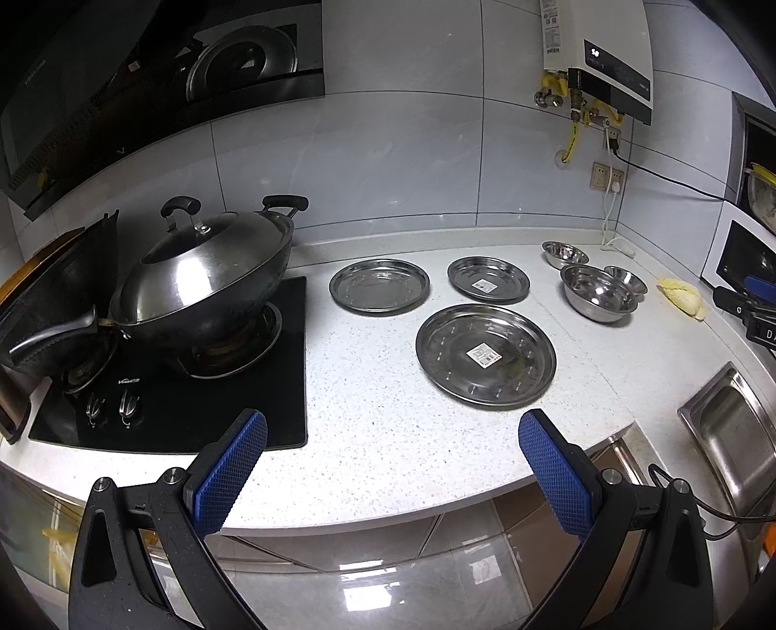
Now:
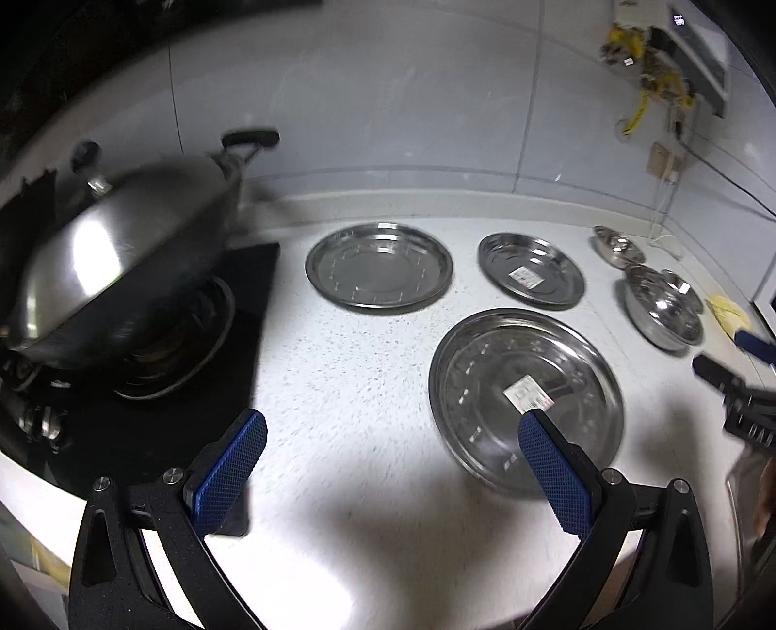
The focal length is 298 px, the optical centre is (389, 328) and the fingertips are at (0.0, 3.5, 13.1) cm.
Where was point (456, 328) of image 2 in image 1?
[431, 318]
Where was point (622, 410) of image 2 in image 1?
[555, 359]
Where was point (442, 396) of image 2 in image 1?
[425, 356]
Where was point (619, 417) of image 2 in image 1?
[553, 363]
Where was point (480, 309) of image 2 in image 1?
[448, 306]
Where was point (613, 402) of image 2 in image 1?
[548, 356]
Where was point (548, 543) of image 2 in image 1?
[507, 437]
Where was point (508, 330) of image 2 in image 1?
[469, 318]
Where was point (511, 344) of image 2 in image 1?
[471, 326]
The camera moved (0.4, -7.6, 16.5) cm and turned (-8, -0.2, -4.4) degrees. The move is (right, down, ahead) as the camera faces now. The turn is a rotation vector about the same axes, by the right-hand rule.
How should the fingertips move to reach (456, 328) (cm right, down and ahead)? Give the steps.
Same point in image 1: (431, 318)
Lens distortion: small
Corrected for the turn = (431, 318) rotated by (8, 0.2, 4.4) degrees = (435, 279)
Parallax in y = 279 - 328 = -49 px
Pixels from centre = 279 - 328 = -49 px
Depth = (focal length · move down - pixels from centre · move ahead) / parallax = (298 · (-7.6) - (-49) · 16.5) / (-49) = (-2264.8 - (-808.5)) / (-49) = -1456.3 / (-49) = 29.7 cm
Right of the camera = (x - centre x) · depth / focal length = (456 - 389) · 29.7 / 298 = 6.7 cm
Down from the camera = (y - centre y) · depth / focal length = (328 - 328) · 29.7 / 298 = 0.0 cm
From the fingertips = (right, down, depth) - fingertips = (6.7, 0.0, 29.7) - (0.0, 3.5, 13.1) = (6.7, -3.5, 16.6) cm
Would the fingertips close on that exact spot? no
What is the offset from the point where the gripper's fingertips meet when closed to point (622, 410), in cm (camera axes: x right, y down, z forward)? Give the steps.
Same point in image 1: (555, 359)
Lens distortion: too large to triangulate
Depth by eye ≈ 23.3 cm
Right of the camera ≈ 24.3 cm
Down from the camera ≈ 8.6 cm
From the fingertips = (right, down, depth) - fingertips = (24.3, 8.6, 23.3) - (0.0, 3.5, 13.1) = (24.3, 5.1, 10.2) cm
Would the fingertips close on that exact spot? no
